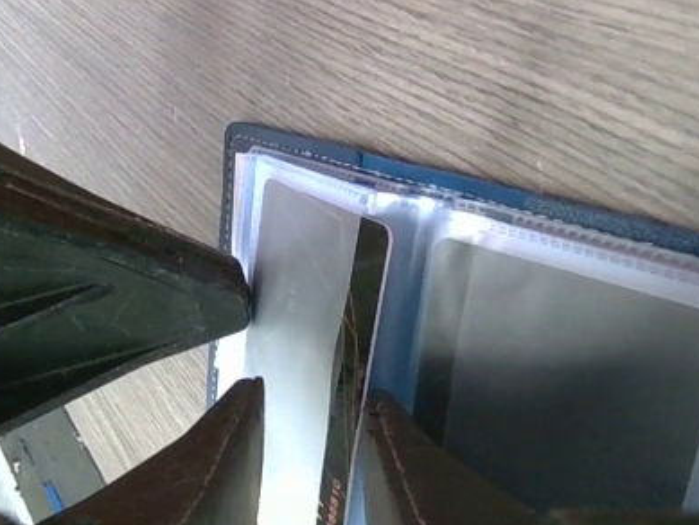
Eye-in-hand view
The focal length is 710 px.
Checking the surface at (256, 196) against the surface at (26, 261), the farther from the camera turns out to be the surface at (256, 196).
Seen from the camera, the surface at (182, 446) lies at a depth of 10.2 cm.
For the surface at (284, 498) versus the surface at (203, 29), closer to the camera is the surface at (284, 498).
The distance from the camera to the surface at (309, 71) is 17.0 cm.
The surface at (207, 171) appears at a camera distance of 21.0 cm.
